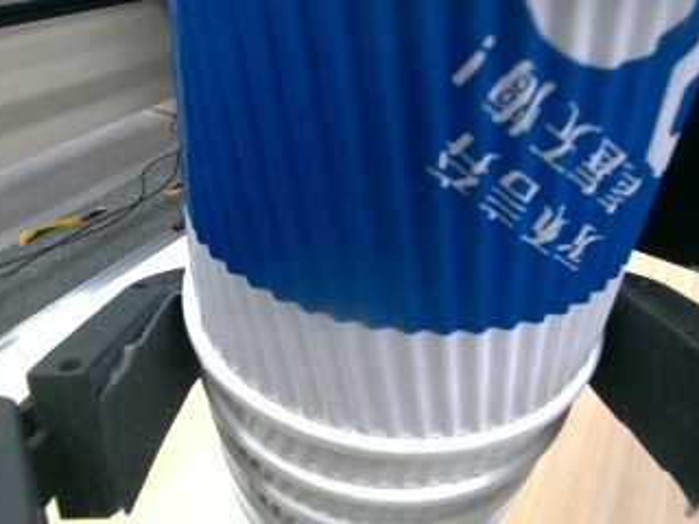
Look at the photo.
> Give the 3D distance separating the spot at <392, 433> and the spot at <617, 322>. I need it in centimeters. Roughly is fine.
About 5 cm, straight-line.
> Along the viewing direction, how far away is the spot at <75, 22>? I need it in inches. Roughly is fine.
56 in, roughly.
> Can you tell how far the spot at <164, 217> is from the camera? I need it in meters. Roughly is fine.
Roughly 1.67 m.
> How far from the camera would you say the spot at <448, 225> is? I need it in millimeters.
Its depth is about 47 mm.
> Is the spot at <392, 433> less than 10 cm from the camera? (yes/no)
Yes.
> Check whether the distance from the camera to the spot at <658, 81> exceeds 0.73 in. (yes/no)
Yes.
